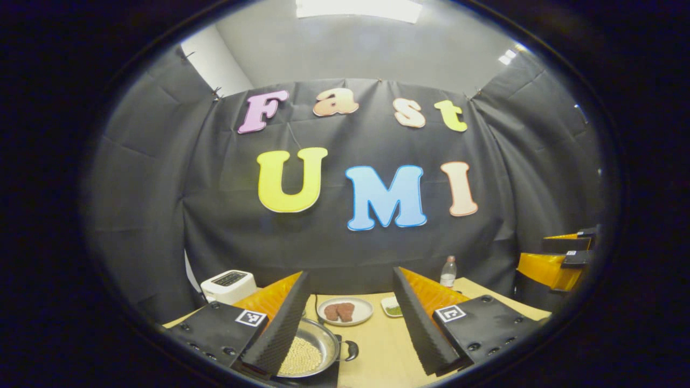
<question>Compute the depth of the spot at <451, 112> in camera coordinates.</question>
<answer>34.5 in.</answer>
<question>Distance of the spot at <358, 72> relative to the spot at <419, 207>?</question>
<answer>92.3 in.</answer>
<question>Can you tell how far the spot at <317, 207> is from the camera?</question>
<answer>29.7 in.</answer>
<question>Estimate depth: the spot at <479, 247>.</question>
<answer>27.1 in.</answer>
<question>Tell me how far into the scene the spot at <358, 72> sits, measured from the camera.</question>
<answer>72.8 in.</answer>
